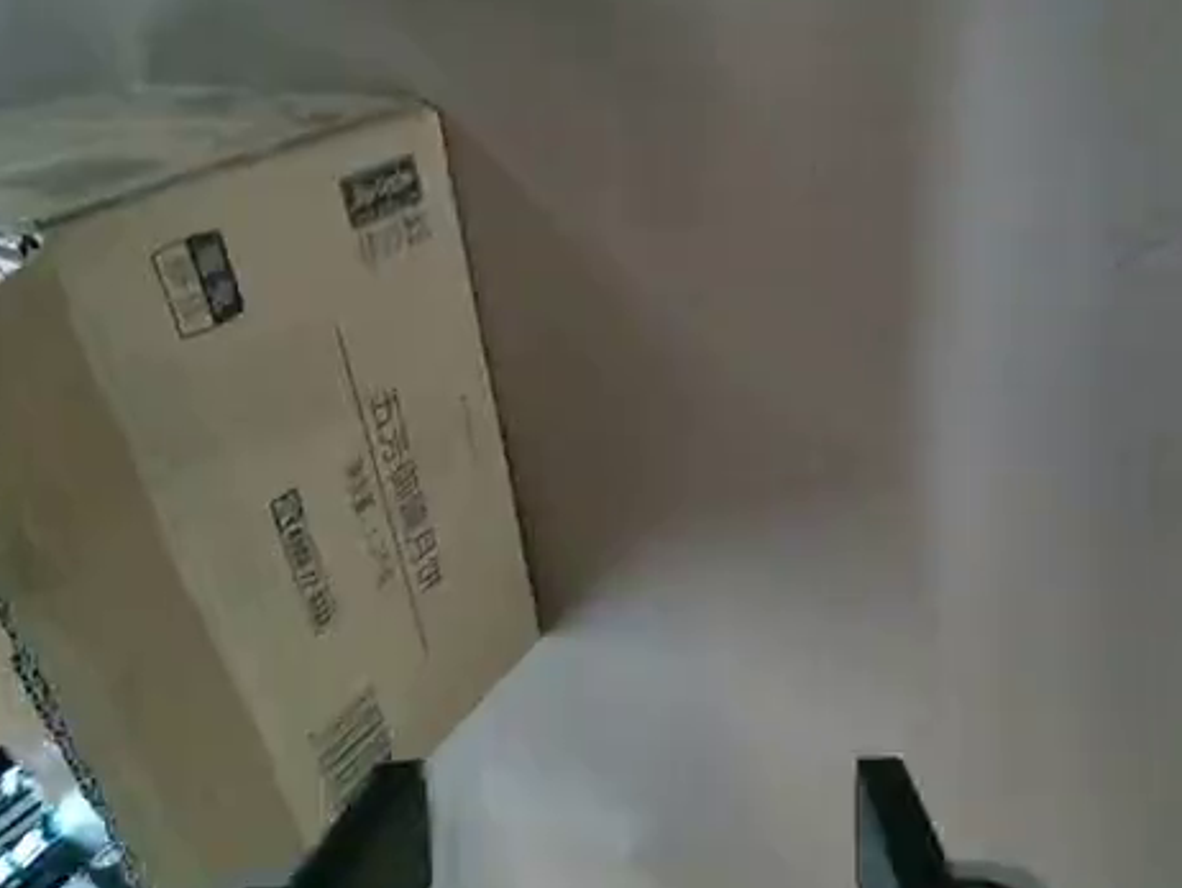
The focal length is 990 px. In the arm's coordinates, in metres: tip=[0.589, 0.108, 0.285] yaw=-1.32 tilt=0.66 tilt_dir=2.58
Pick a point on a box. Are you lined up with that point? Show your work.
Box: pixel (205, 456)
Where the gripper would land if it went straight down: (1052, 232)
Error right in the image ~ -0.277 m
Error up in the image ~ -0.083 m
Image right, in the arm's axes = (cos(yaw), sin(yaw)) = (cos(-1.32), sin(-1.32)) = (0.248, -0.969)
Image up, in the arm's axes = (-sin(yaw), cos(yaw)) = (0.969, 0.248)
Move = error right * image right + error up * image up = -0.277 * (0.248, -0.969) + (-0.083) * (0.969, 0.248) = (-0.149, 0.248) m
New position = tip + move = (0.589, 0.108) + (-0.149, 0.248) = (0.440, 0.356) m
Length of the move = sqrt((-0.149)**2 + 0.248**2) = 0.289 m
Lined up (within 0.02 m)? 0.289 >= 0.02, so no
